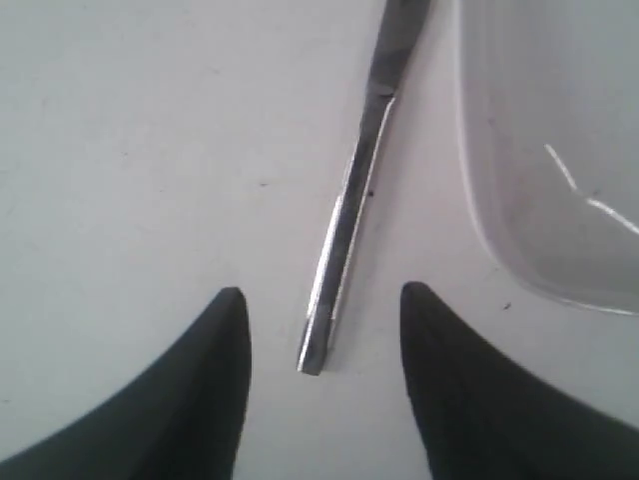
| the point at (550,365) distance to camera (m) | 0.19 |
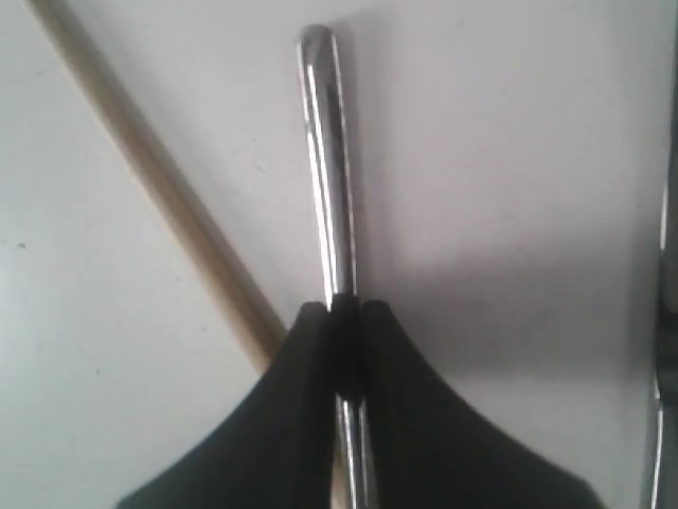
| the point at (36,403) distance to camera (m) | 0.15 |
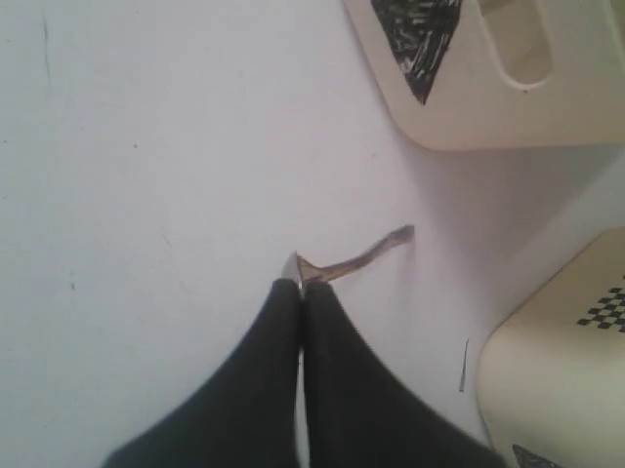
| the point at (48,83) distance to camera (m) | 0.21 |
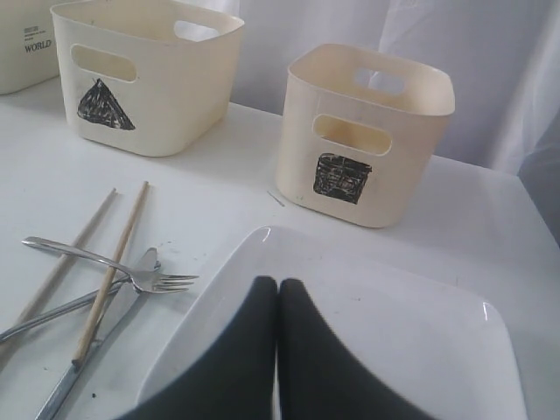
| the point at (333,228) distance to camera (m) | 0.46 |
